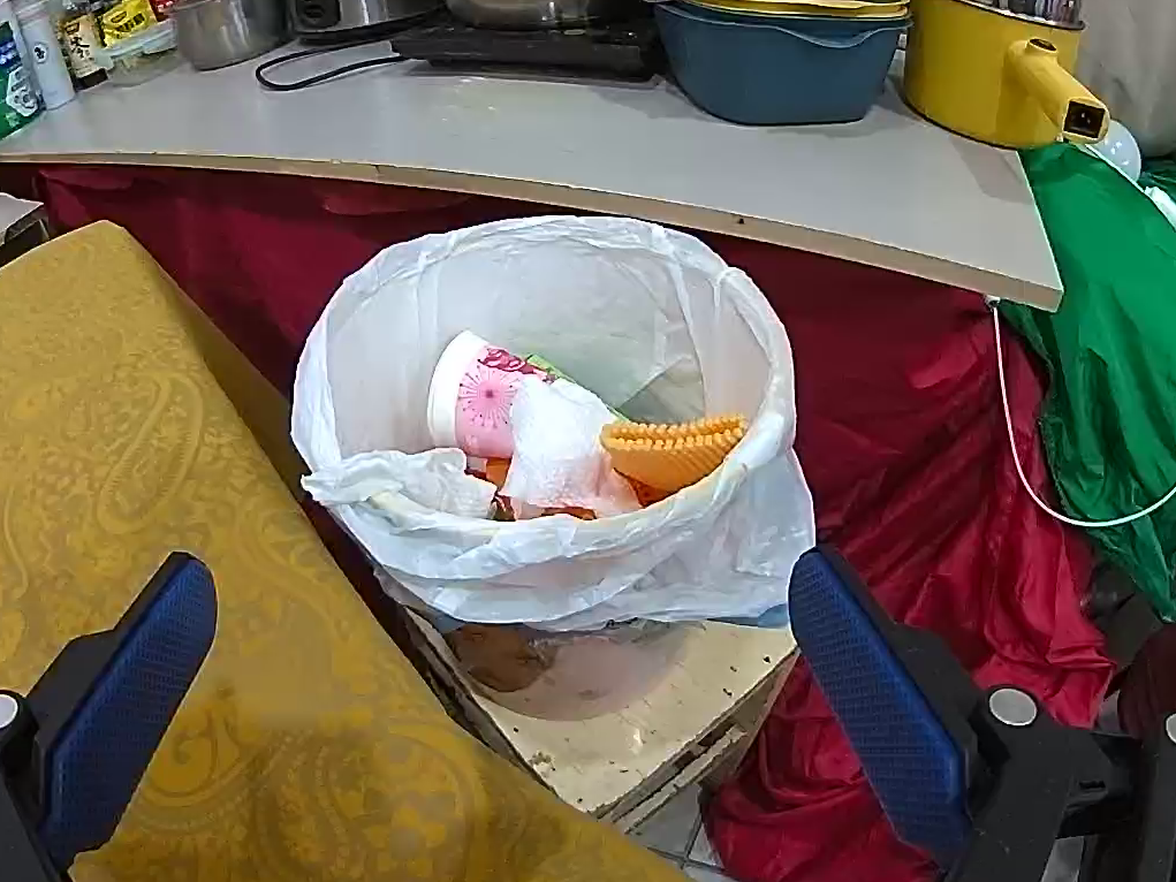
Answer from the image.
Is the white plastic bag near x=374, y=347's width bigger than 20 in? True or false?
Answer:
false
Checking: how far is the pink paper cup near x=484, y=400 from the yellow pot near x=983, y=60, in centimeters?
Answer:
about 48.3 cm
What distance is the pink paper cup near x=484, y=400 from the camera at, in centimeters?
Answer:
about 43.9 cm
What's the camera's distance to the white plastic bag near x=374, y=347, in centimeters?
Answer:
about 41.1 cm
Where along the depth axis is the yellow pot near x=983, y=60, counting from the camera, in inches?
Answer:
about 17.6 in
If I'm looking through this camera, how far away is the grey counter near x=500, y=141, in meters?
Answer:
about 0.541 m
